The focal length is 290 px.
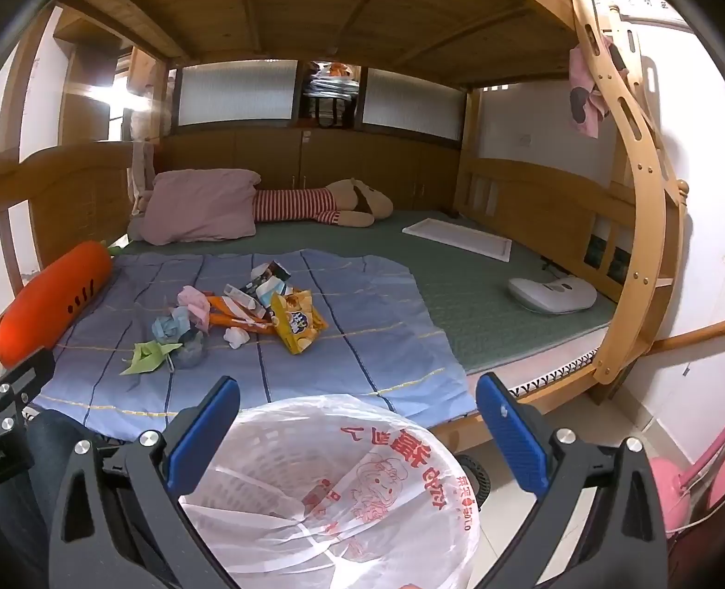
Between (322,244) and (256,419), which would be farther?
(322,244)

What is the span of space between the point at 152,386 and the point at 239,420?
0.218m

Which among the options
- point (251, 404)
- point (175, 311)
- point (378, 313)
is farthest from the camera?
point (378, 313)

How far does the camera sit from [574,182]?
0.945 meters

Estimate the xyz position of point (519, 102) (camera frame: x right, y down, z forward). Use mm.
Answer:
(929, -1131, 1204)

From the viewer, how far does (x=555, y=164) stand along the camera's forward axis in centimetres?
108.4

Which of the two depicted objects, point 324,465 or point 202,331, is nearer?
point 324,465

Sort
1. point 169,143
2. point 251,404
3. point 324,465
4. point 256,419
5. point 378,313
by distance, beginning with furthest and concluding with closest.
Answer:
1. point 169,143
2. point 378,313
3. point 251,404
4. point 324,465
5. point 256,419

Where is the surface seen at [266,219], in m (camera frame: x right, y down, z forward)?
(-0.432, -0.338, 1.208)

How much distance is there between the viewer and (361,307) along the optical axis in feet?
2.094

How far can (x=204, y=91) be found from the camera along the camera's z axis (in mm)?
1164

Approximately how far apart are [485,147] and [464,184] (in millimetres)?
307

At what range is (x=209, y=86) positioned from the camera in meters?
1.158

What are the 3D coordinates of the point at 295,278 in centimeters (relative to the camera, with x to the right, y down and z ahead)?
(-17.8, -4.2, 74.2)

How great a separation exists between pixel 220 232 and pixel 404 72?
1.407 metres

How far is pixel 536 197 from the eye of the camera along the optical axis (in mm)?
1185

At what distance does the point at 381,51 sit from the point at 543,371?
1.596 metres

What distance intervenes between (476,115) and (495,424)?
6.721 feet

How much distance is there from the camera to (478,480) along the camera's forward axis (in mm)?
395

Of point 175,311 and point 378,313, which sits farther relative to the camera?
point 378,313

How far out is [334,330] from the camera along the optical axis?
21.84 inches

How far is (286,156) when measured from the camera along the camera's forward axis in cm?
144.1

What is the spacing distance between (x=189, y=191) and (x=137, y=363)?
2.968 ft
